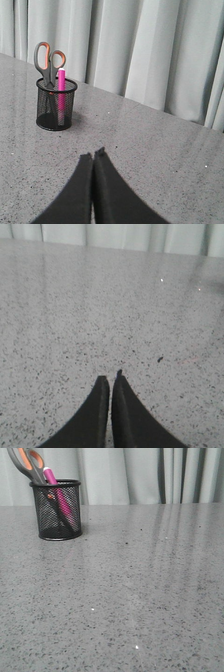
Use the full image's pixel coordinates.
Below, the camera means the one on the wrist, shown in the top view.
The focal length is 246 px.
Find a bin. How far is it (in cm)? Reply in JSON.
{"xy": [56, 106], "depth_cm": 52.8}
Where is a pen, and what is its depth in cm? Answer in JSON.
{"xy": [61, 81], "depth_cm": 55.5}
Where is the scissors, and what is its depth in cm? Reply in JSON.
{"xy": [48, 61], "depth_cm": 54.9}
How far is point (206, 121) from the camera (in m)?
0.67
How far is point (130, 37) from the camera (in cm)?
74.7
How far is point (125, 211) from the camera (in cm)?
6.8
